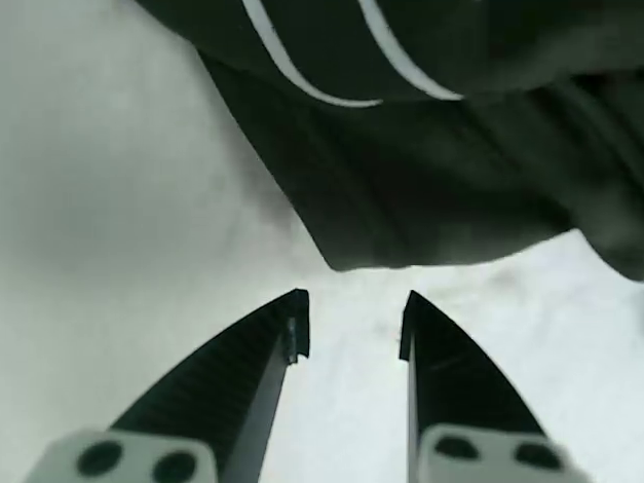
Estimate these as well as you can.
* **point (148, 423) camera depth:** 83 mm
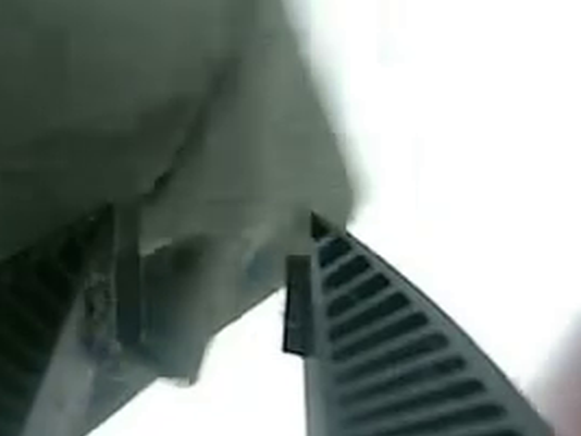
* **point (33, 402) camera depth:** 96 mm
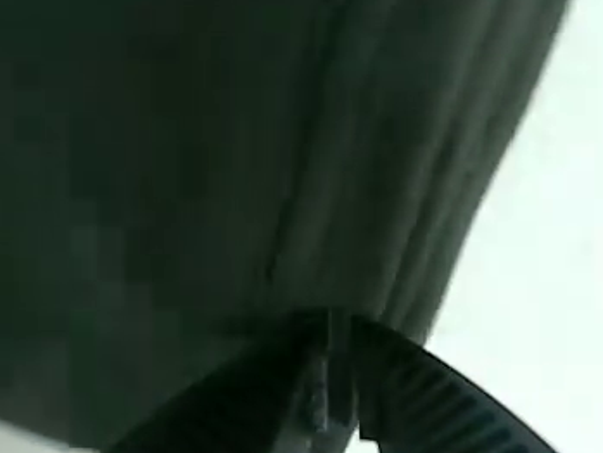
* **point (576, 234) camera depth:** 142 mm
